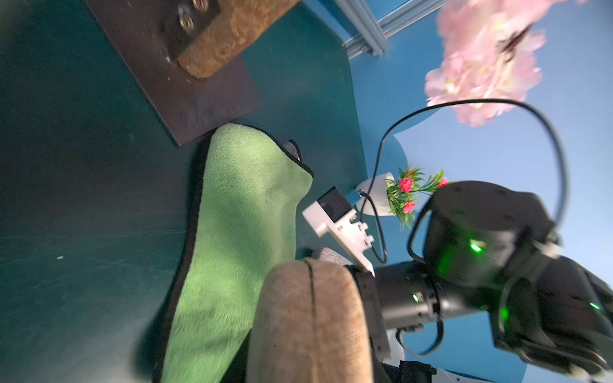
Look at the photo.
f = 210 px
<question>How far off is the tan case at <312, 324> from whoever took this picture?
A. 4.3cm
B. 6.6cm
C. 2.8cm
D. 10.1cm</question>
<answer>B. 6.6cm</answer>
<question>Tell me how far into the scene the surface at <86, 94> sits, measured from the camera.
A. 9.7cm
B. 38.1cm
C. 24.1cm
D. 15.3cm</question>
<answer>D. 15.3cm</answer>
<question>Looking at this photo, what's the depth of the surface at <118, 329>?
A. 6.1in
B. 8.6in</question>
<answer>A. 6.1in</answer>
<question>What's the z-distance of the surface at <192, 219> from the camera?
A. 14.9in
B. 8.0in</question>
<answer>B. 8.0in</answer>
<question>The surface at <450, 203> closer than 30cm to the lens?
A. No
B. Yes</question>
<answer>B. Yes</answer>
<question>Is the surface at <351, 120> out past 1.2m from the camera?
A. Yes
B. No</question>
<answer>B. No</answer>
